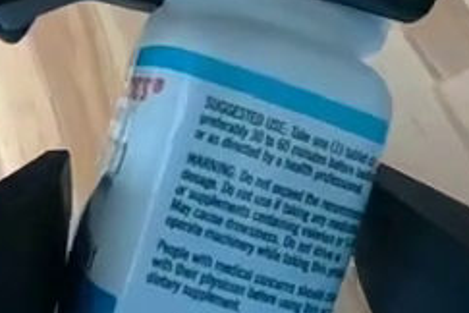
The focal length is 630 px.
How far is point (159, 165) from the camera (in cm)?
8.0
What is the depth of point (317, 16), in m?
0.086
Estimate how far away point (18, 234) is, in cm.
7.6
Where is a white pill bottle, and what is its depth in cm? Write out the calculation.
Pixel: (215, 238)
Edge pixels: (101, 179), (350, 254)
Size in the image = sqrt((350 - 101)^2 + (254 - 179)^2) = 260 px
Real size ≈ 3.6 cm
Depth = focal length * real size / size in the image = 630 * 3.6 / 260 = 8.7 cm
